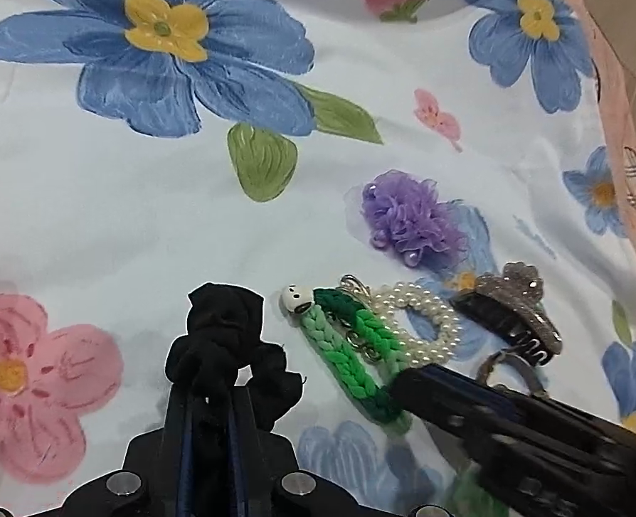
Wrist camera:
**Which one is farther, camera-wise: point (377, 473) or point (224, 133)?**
point (224, 133)

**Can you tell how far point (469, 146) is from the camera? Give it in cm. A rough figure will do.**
51

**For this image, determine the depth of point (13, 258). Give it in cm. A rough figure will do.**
16

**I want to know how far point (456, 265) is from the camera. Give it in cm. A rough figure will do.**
31

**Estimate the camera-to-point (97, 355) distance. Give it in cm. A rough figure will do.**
16

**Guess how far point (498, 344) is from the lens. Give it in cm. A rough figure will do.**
29

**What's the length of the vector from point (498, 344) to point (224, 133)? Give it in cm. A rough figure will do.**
23

